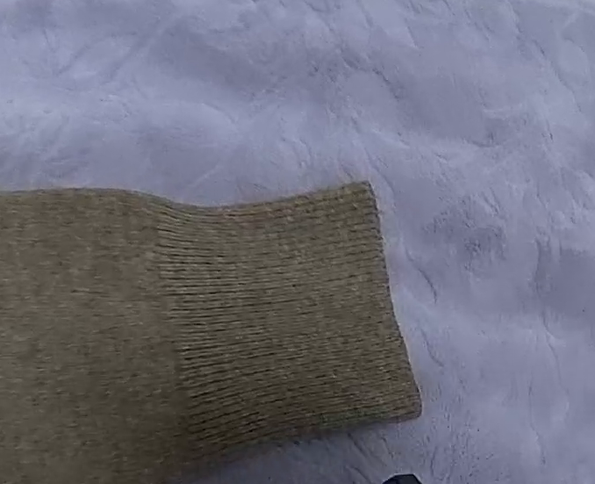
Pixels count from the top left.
> Tell me how far into the scene point column 157, row 46 sits, measured from the camera.
about 0.165 m
> From this vantage point, how far off is point column 363, row 346?
about 0.157 m
> Camera-to-point column 293, row 381 range?
about 0.149 m
> Guess how far point column 530, row 354 is from the lens.
about 0.169 m
> Estimate how far from the lens point column 302, row 68 is.
about 0.172 m
> Estimate the true distance between point column 363, row 346 and point column 293, row 381.
about 0.024 m
> Depth reading at point column 251, row 302?
about 0.153 m
